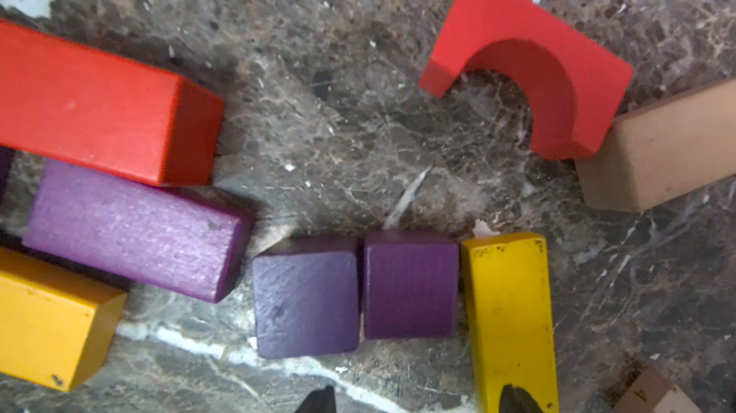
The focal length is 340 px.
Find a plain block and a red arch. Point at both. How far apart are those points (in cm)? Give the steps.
Plain block: at (679, 139), depth ≈ 11.4 cm
Red arch: at (526, 61), depth ≈ 11.5 cm
Difference in the image plane ≈ 5.7 cm
Depth difference = 11.5 − 11.4 = 0.1 cm
Distance = √(difference in the image plane² + depth difference²) = √(5.7² + 0.1²) = 5.7 cm
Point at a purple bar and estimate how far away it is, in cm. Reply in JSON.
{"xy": [137, 228], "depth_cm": 10.6}
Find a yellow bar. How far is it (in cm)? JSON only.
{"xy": [511, 312], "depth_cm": 12.7}
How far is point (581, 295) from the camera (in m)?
0.146
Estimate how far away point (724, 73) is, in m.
0.145
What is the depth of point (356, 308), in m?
0.106
